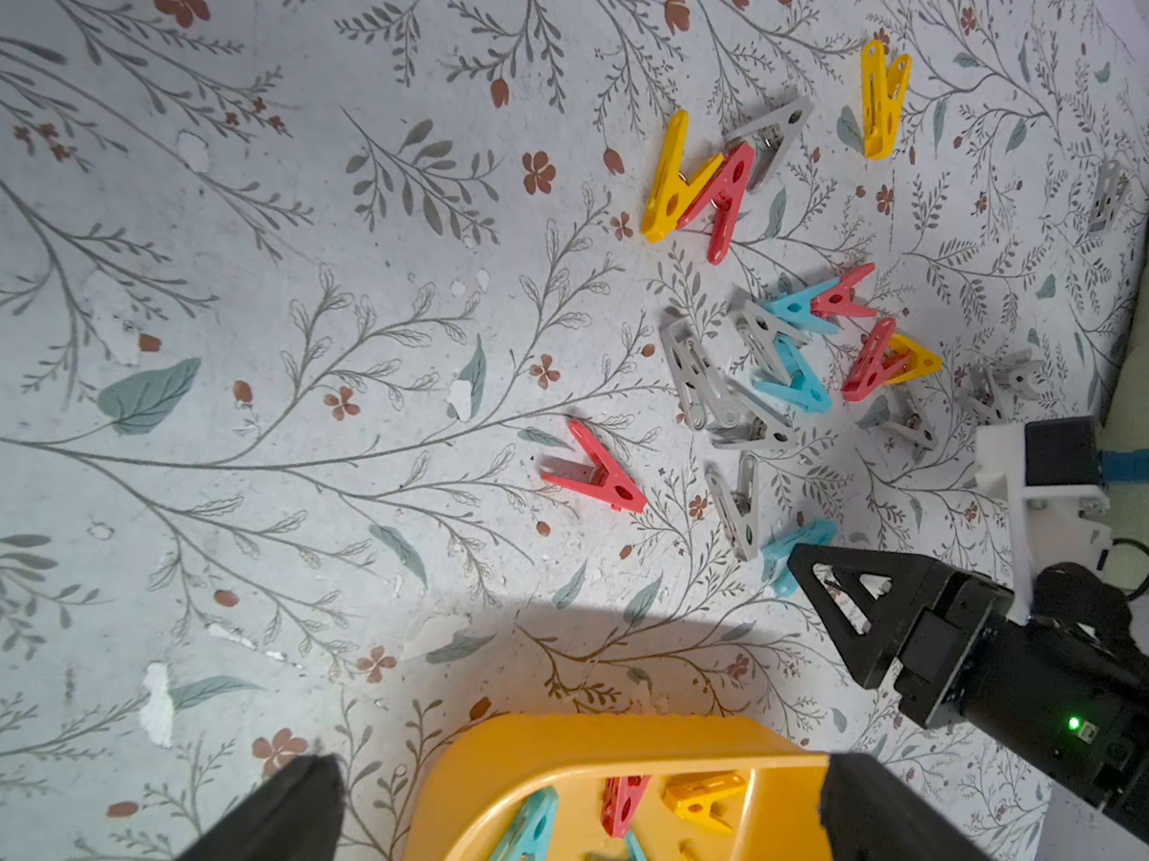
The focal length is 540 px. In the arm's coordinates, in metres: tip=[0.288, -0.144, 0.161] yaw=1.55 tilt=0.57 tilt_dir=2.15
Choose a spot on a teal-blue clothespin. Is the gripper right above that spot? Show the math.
Teal-blue clothespin: at (523, 846)
Where the gripper would land: (425, 552)
Gap right in the image ≈ 0.034 m
Gap up in the image ≈ -0.133 m
Image right, in the arm's axes = (cos(yaw), sin(yaw)) = (cos(1.55), sin(1.55)) = (0.021, 1.000)
Image up, in the arm's axes = (-sin(yaw), cos(yaw)) = (-1.000, 0.021)
Move = gap right · image right + gap up · image up = 0.034 · (0.021, 1.000) + (-0.133) · (-1.000, 0.021) = (0.134, 0.031) m
Target = tip + move = (0.288, -0.144) + (0.134, 0.031) = (0.422, -0.113) m
Length of the move = √(0.134² + 0.031²) = 0.138 m
Lined up (within 0.02 m)? 0.138 ≥ 0.02, so no
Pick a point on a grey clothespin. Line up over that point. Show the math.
Grey clothespin: at (732, 500)
Where the gripper would land: (425, 552)
Gap right in the image ≈ 0.164 m
Gap up in the image ≈ 0.006 m
Image right, in the arm's axes = (cos(yaw), sin(yaw)) = (cos(1.55), sin(1.55)) = (0.021, 1.000)
Image up, in the arm's axes = (-sin(yaw), cos(yaw)) = (-1.000, 0.021)
Move = gap right · image right + gap up · image up = 0.164 · (0.021, 1.000) + 0.006 · (-1.000, 0.021) = (-0.003, 0.164) m
Target = tip + move = (0.288, -0.144) + (-0.003, 0.164) = (0.285, 0.020) m
Length of the move = √((-0.003)² + 0.164²) = 0.164 m
Lined up before moving (within 0.02 m)? 0.164 ≥ 0.02, so no
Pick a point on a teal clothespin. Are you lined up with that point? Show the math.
Teal clothespin: at (802, 393)
Where the gripper would land: (425, 552)
Gap right in the image ≈ 0.214 m
Gap up in the image ≈ 0.061 m
Image right, in the arm's axes = (cos(yaw), sin(yaw)) = (cos(1.55), sin(1.55)) = (0.021, 1.000)
Image up, in the arm's axes = (-sin(yaw), cos(yaw)) = (-1.000, 0.021)
Move = gap right · image right + gap up · image up = 0.214 · (0.021, 1.000) + 0.061 · (-1.000, 0.021) = (-0.057, 0.215) m
Target = tip + move = (0.288, -0.144) + (-0.057, 0.215) = (0.231, 0.071) m
Length of the move = √((-0.057)² + 0.215²) = 0.222 m
Lined up (within 0.02 m)? 0.222 ≥ 0.02, so no
